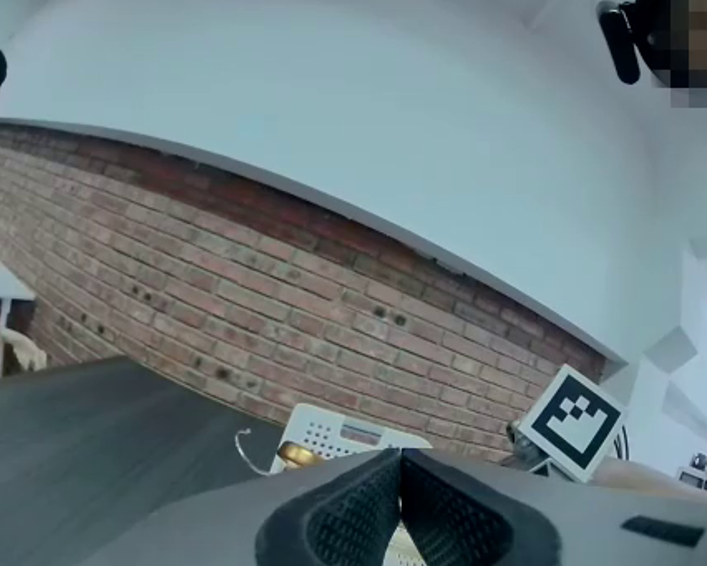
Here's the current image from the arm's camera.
[request] Pixel (x=337, y=200) vs pixel (x=492, y=311), which is nearer the lens?
A) pixel (x=337, y=200)
B) pixel (x=492, y=311)
[reply] A)
[request] Can you measure pixel (x=531, y=384) to pixel (x=281, y=299)?
A) 27.9 cm
B) 97.9 cm
C) 14.9 cm
D) 52.3 cm
[reply] B)
[request] Camera-to-pixel (x=415, y=311) range?
A) 250.7 cm
B) 115.9 cm
C) 78.8 cm
D) 170.5 cm
[reply] C)
[request] How far do you reckon pixel (x=415, y=311) is from pixel (x=492, y=311)?
A) 7.3 cm
B) 29.5 cm
C) 18.5 cm
D) 11.6 cm
[reply] B)
